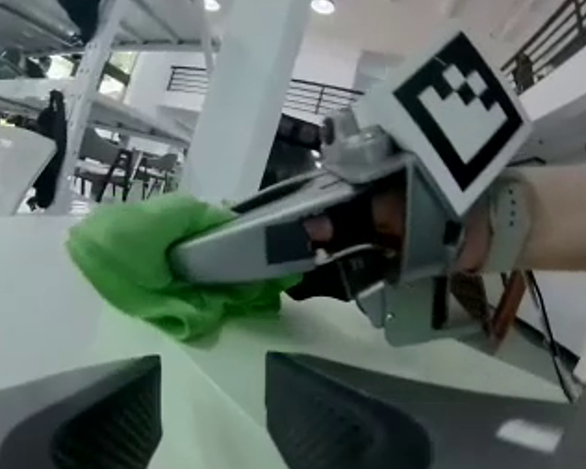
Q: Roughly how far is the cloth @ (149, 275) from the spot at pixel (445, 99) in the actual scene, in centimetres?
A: 16
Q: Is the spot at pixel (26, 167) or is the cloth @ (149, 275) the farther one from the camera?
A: spot at pixel (26, 167)
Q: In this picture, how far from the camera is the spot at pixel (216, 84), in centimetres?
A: 85
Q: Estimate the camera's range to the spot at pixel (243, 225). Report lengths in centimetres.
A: 13
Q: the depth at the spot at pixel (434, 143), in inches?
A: 4
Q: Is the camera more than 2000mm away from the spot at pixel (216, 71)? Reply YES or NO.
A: NO
